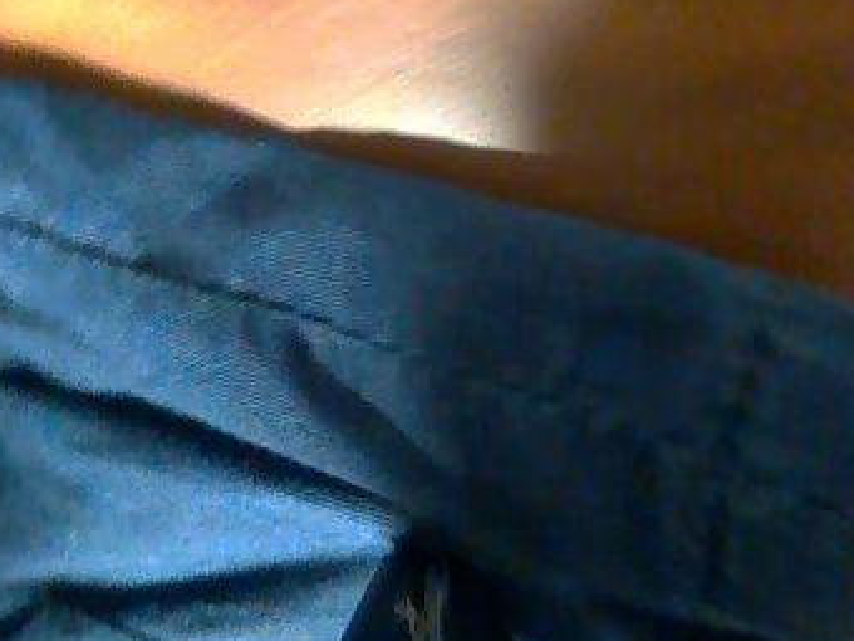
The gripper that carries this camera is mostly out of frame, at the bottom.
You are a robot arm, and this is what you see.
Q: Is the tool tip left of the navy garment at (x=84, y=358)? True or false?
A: False
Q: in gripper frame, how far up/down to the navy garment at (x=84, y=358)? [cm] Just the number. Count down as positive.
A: -2.1
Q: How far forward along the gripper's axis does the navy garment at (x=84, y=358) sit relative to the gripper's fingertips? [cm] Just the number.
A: 2.3
